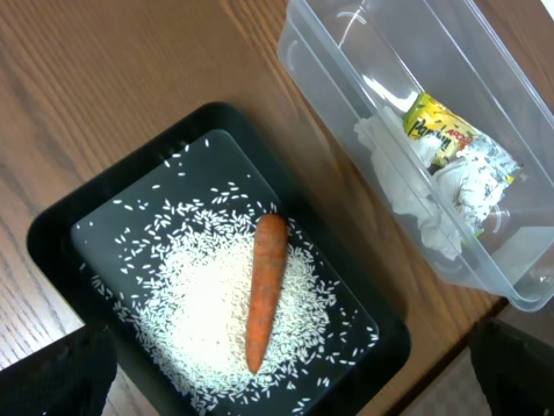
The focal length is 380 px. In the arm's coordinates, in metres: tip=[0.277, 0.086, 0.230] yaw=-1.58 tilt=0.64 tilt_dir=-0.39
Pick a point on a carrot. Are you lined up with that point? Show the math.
Carrot: pixel (271, 234)
Spot straight below the gripper: (215, 281)
Offset right in the picture ≈ 0.042 m
Offset up in the picture ≈ 0.039 m
Picture right, in the arm's axes = (cos(yaw), sin(yaw)) = (cos(-1.58), sin(-1.58)) = (-0.009, -1.000)
Picture up, in the arm's axes = (-sin(yaw), cos(yaw)) = (1.000, -0.009)
Move = offset right × picture right + offset up × picture up = 0.042 × (-0.009, -1.000) + 0.039 × (1.000, -0.009) = (0.039, -0.042) m
Target = tip + move = (0.277, 0.086) + (0.039, -0.042) = (0.316, 0.044) m
Length of the move = √(0.039² + (-0.042)²) = 0.057 m
Lined up (within 0.02 m)? 0.057 ≥ 0.02, so no
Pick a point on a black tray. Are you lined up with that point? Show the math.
Black tray: pixel (62, 231)
Spot straight below the gripper: (215, 281)
Offset right in the picture ≈ -0.119 m
Offset up in the picture ≈ 0.039 m
Picture right, in the arm's axes = (cos(yaw), sin(yaw)) = (cos(-1.58), sin(-1.58)) = (-0.009, -1.000)
Picture up, in the arm's axes = (-sin(yaw), cos(yaw)) = (1.000, -0.009)
Move = offset right × picture right + offset up × picture up = -0.119 × (-0.009, -1.000) + 0.039 × (1.000, -0.009) = (0.040, 0.119) m
Target = tip + move = (0.277, 0.086) + (0.040, 0.119) = (0.317, 0.205) m
Length of the move = √(0.040² + 0.119²) = 0.126 m
Lined up (within 0.02 m)? 0.126 ≥ 0.02, so no
